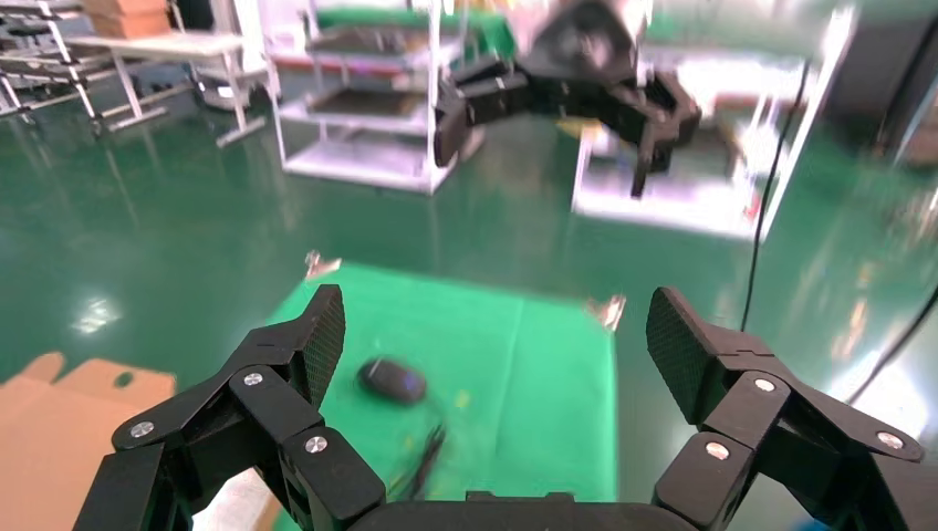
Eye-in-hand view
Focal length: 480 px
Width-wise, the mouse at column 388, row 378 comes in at 0.05 m.
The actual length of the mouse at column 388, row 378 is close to 0.10 m.
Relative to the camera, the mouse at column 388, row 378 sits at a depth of 0.67 m.
